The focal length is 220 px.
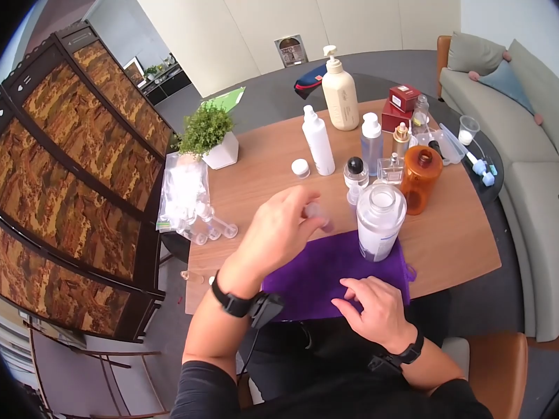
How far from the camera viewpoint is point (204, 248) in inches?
20.87

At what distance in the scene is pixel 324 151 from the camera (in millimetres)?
439

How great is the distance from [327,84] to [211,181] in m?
0.428

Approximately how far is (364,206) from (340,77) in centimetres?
33.7

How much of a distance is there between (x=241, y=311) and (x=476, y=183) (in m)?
0.596

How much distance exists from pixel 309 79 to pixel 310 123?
475 mm

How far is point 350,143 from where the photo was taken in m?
0.536

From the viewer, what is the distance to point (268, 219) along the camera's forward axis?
0.268 metres

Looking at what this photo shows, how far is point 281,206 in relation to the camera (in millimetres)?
267

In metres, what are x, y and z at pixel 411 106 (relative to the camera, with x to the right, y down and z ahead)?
(0.334, -0.266, 0.426)

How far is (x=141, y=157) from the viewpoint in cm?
126.1

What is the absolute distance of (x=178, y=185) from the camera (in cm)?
64.8

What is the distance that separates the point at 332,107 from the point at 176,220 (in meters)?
0.467

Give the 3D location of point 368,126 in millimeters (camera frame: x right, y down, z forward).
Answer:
(160, -152, 347)

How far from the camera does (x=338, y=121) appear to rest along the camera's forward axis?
51.2 cm

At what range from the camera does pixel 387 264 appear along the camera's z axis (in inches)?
13.93

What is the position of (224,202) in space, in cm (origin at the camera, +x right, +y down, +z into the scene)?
(-15.0, -2.0, 57.6)
